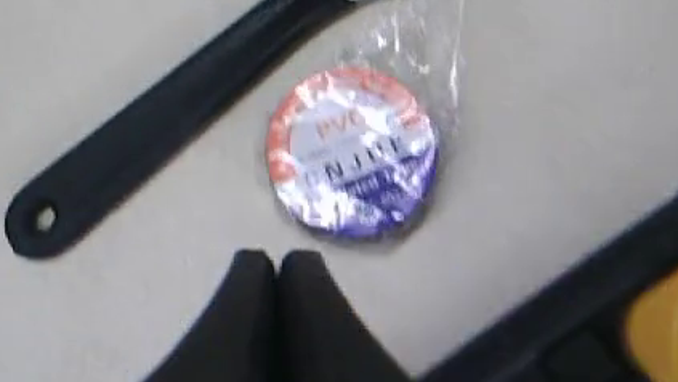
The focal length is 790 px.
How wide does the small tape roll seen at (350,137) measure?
4.8 cm.
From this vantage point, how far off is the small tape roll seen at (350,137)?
22.7 cm.
